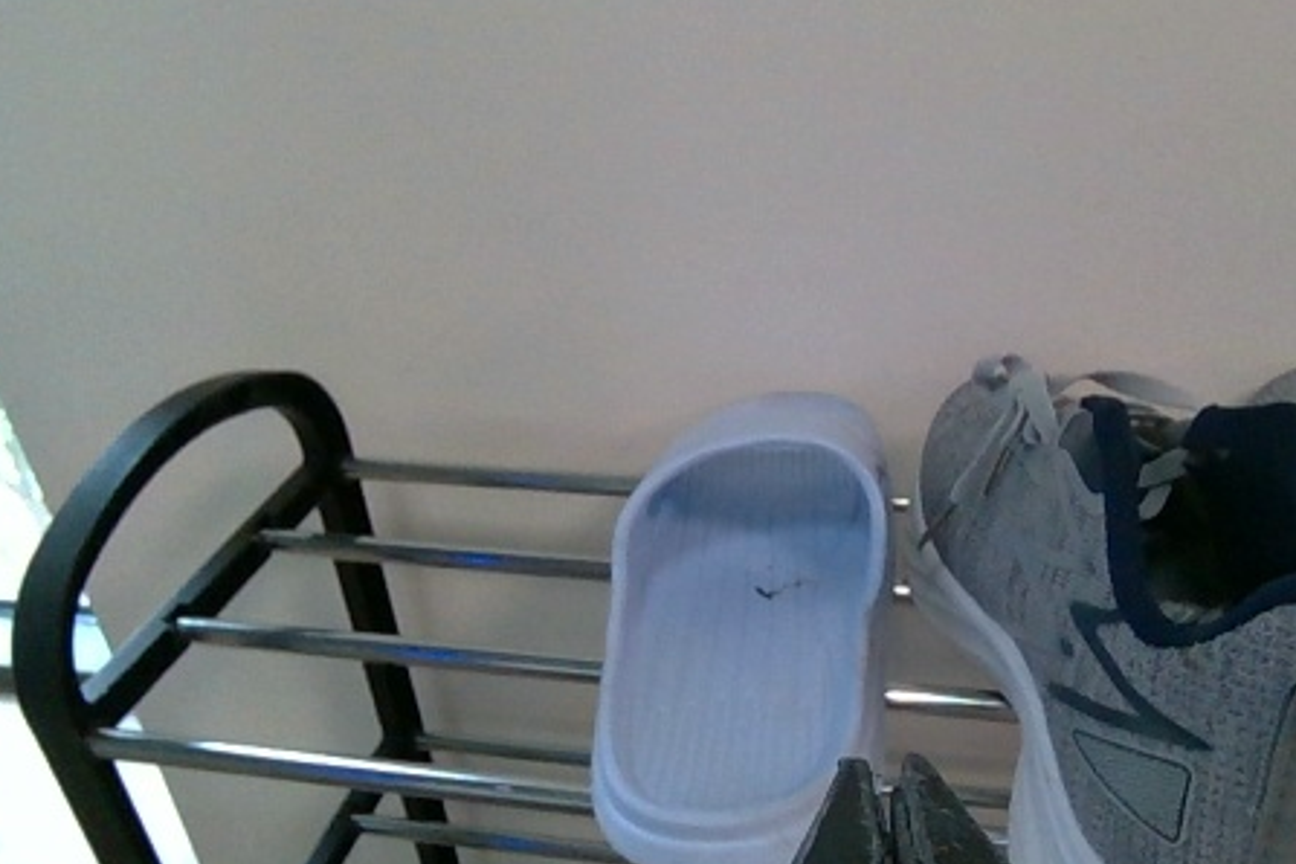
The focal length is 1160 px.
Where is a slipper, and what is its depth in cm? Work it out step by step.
Pixel: (749, 621)
Endpoints: (606, 631), (882, 643)
Size in pixels = sqrt((882 - 606)^2 + (643 - 631)^2) = 276 px
Real size ≈ 8.9 cm
Distance = focal length * real size / size in pixels = 1160 * 8.9 / 276 = 37.4 cm
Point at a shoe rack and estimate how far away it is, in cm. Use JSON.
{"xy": [227, 584], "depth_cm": 45.2}
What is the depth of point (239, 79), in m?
0.464
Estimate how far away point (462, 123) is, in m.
0.462
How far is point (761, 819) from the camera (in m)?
0.305
